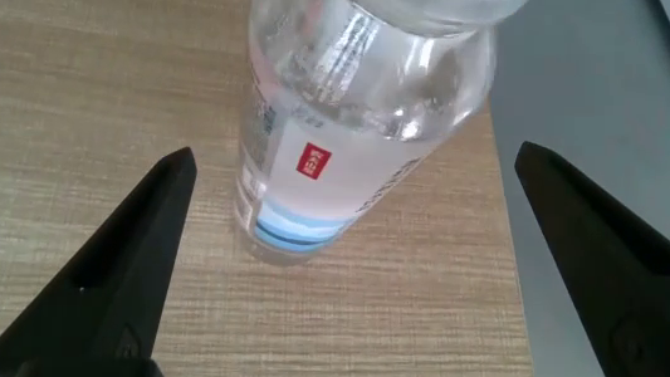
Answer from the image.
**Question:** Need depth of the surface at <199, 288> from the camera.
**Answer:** 22 cm

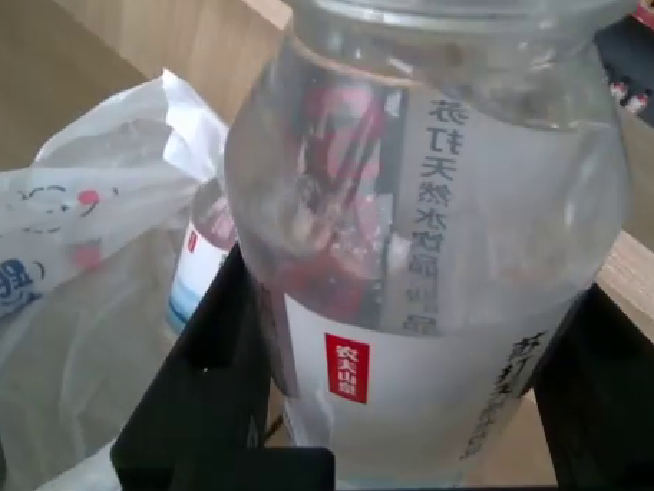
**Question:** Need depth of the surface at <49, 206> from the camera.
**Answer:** 34 cm

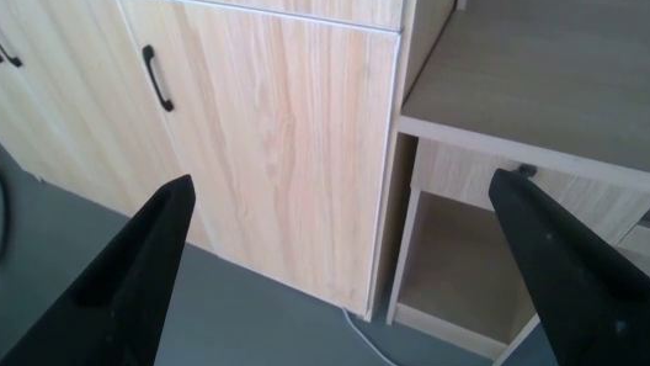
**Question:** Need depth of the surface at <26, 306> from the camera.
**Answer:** 95 cm

